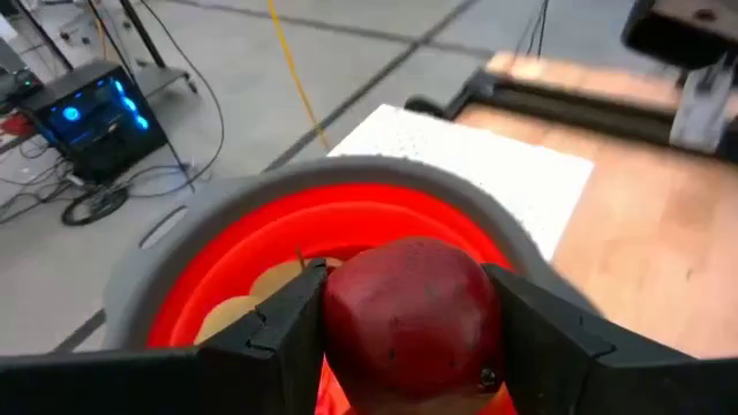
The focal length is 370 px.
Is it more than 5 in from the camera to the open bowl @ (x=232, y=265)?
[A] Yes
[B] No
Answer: A
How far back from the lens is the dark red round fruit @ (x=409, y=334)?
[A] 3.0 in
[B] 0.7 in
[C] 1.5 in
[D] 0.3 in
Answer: A
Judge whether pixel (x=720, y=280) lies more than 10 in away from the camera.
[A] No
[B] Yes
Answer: B
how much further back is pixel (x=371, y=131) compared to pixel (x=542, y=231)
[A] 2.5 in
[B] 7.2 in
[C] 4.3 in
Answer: C
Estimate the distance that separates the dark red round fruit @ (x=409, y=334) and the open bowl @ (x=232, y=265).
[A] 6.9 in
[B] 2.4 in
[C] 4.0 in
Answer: A
